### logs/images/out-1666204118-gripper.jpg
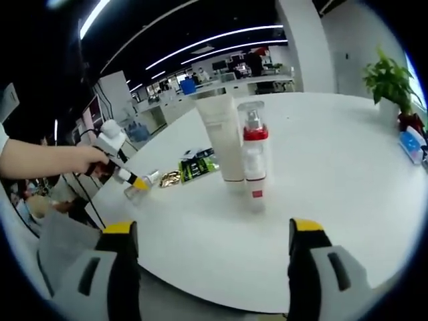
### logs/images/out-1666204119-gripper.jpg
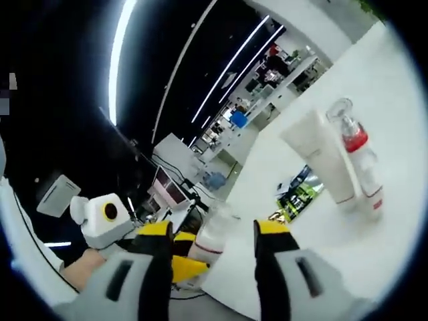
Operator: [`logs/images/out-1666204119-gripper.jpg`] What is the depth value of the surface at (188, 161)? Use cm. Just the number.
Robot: 480.2
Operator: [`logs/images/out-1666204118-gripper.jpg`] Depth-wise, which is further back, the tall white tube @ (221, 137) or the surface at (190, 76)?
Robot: surface at (190, 76)
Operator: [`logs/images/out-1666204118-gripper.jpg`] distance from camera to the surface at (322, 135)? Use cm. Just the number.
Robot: 33.7
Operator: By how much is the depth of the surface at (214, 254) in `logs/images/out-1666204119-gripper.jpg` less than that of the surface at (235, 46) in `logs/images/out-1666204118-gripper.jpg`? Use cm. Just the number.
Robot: 398.3
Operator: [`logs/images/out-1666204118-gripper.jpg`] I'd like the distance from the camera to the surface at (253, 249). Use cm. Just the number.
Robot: 17.0
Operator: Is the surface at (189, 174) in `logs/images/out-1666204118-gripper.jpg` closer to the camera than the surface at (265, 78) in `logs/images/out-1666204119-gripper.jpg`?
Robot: Yep
